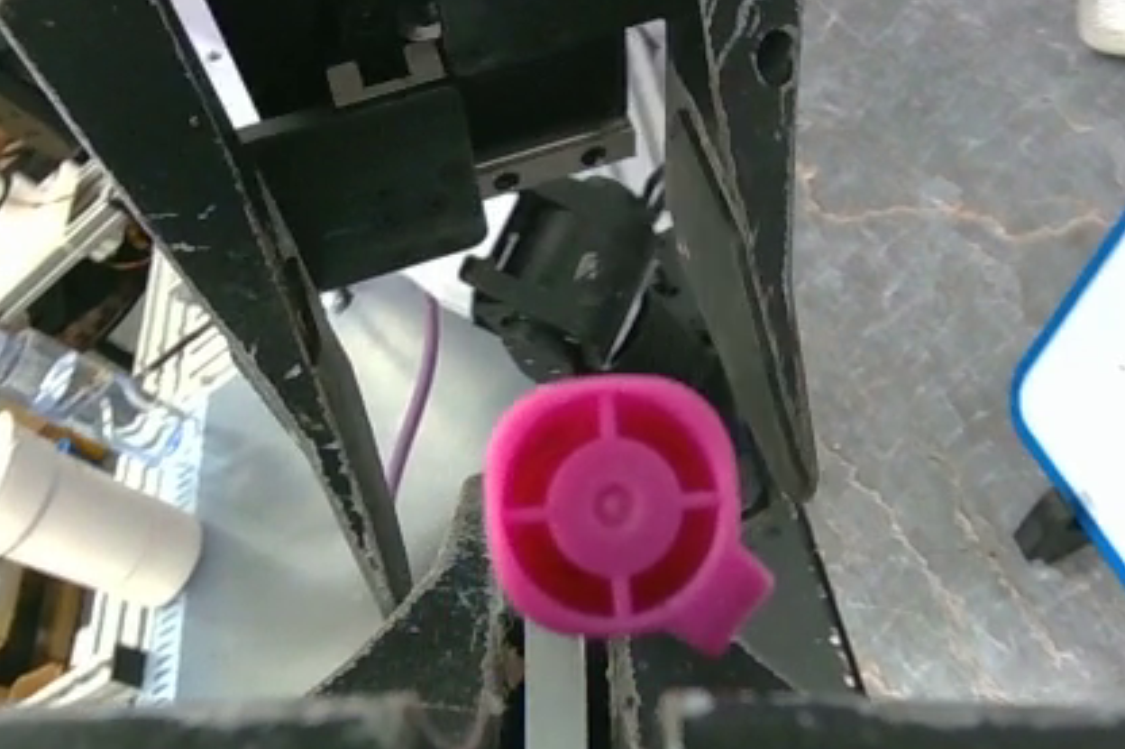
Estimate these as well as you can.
the pink-capped marker, width
I need it in cm.
Answer: 1.9 centimetres
